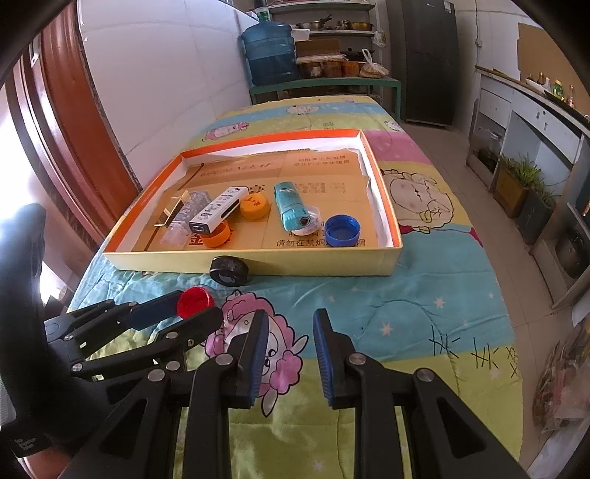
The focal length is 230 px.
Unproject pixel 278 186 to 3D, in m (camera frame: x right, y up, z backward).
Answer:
(-0.015, 0.074, -0.227)

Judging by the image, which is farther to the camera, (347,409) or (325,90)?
(325,90)

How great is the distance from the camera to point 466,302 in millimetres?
137

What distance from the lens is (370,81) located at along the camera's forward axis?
851 millimetres

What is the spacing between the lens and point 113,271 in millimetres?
215

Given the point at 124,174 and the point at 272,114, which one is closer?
the point at 124,174

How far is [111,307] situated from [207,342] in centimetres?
8.5

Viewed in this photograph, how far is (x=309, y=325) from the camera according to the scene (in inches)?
5.89

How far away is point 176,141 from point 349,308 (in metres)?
0.54

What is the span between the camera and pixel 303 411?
0.11 metres

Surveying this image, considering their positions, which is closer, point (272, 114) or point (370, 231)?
point (370, 231)

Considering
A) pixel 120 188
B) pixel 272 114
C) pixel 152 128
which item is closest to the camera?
pixel 120 188

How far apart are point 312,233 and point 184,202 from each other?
0.548 ft

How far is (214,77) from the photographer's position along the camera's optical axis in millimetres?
581

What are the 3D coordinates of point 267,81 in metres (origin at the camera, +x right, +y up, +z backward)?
(-0.137, 0.943, -0.935)

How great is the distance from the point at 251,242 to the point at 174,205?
0.12m

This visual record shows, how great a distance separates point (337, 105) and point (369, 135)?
0.25 metres

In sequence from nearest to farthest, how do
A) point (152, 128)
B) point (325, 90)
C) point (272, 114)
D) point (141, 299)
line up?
point (141, 299), point (152, 128), point (272, 114), point (325, 90)

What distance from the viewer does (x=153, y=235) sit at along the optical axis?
9.47 inches

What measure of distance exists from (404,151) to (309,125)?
0.665 ft

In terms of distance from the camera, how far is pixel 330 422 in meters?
0.11

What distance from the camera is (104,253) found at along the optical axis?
190mm

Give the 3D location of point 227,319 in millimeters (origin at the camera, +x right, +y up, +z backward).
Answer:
(-49, -47, -161)
